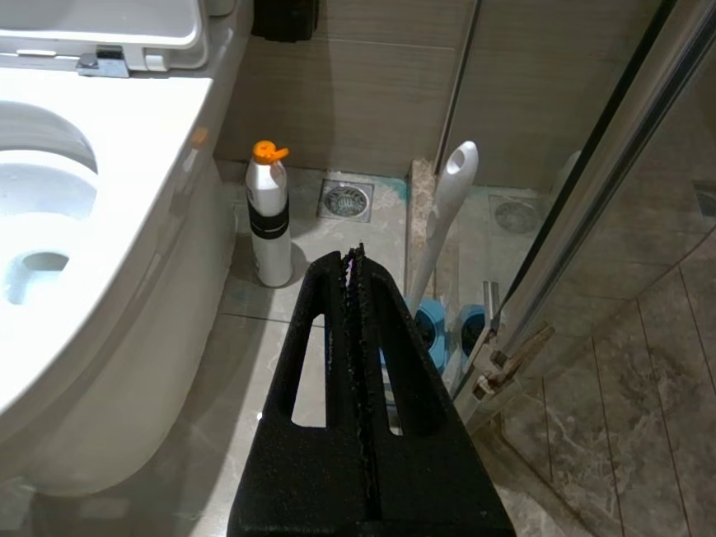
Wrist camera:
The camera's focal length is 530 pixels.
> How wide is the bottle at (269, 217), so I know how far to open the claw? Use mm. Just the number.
57
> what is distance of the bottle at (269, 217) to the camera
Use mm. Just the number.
736
